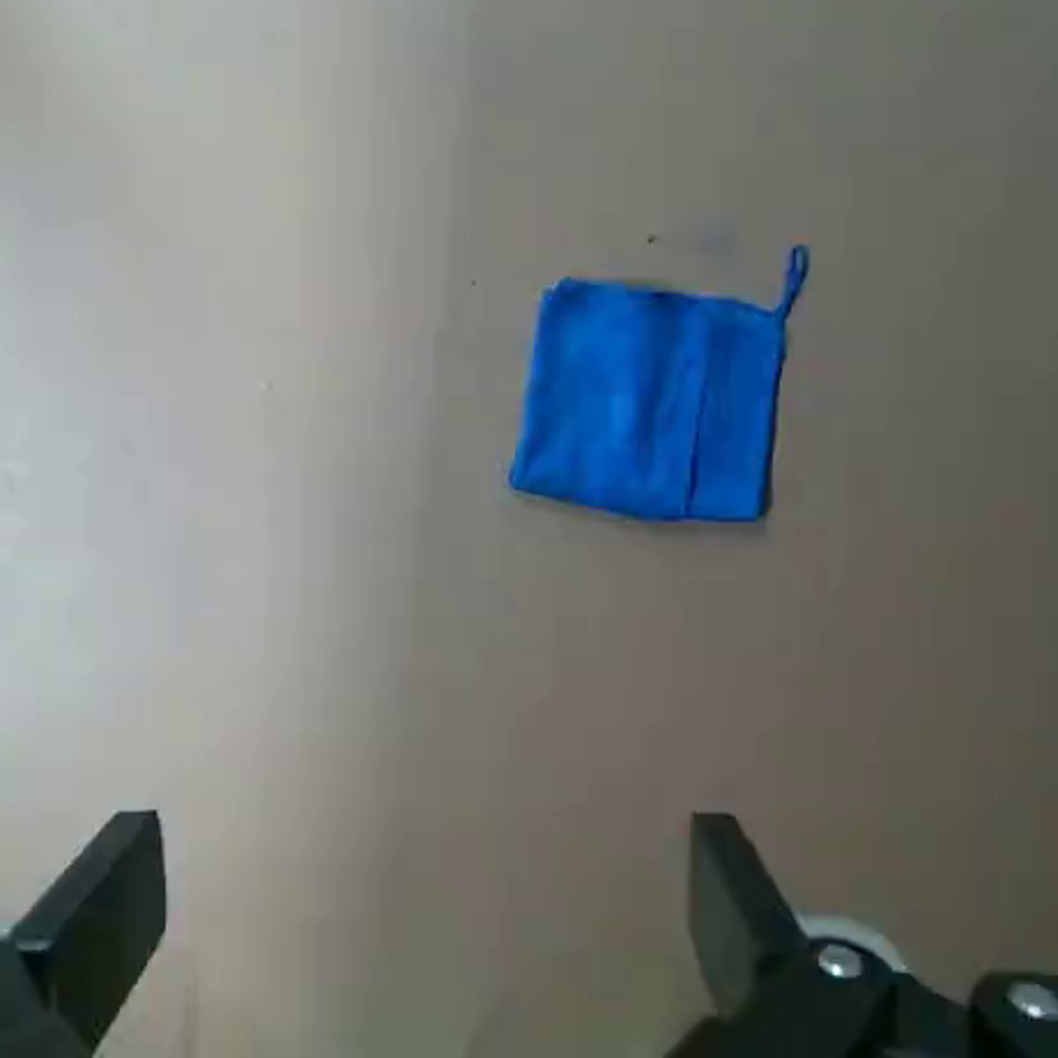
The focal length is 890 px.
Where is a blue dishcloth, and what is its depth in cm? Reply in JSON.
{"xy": [649, 403], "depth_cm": 60.3}
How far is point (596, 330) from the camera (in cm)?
59.9
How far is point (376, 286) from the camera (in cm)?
60.5
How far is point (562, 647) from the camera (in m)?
0.627
